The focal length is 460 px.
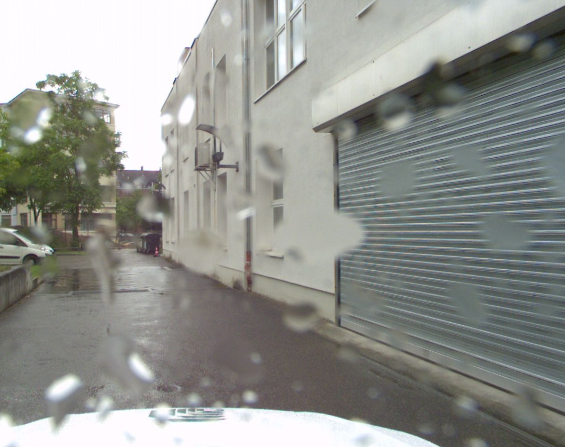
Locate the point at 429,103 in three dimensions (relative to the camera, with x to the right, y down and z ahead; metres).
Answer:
(1.63, -1.40, 5.99)

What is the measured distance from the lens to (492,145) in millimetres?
5124

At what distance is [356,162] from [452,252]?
226 cm

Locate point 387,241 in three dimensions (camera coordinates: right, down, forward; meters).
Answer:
(1.33, 0.25, 6.77)

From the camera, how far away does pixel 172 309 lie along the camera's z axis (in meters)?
9.00

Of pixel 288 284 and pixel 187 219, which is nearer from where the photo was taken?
pixel 288 284

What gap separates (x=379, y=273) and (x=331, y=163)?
7.03 ft

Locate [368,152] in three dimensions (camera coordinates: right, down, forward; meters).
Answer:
(1.13, -1.01, 7.09)

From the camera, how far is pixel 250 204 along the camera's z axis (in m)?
12.0

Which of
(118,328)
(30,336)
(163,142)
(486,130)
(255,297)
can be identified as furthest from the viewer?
(163,142)

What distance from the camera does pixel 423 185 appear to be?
19.9ft

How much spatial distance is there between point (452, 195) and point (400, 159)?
1.01m

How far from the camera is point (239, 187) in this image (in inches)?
489

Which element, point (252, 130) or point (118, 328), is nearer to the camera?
point (118, 328)

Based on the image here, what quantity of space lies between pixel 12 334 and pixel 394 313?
549 centimetres

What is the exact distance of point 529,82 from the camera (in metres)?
4.81

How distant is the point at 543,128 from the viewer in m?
4.64

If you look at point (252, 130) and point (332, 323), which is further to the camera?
point (252, 130)

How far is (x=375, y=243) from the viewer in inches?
273

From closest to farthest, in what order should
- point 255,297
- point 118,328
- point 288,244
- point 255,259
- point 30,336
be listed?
1. point 30,336
2. point 118,328
3. point 288,244
4. point 255,297
5. point 255,259

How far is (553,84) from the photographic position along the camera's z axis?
15.0ft

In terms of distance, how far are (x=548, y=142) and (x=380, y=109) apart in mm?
2562

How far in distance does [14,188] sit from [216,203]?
26.3 metres
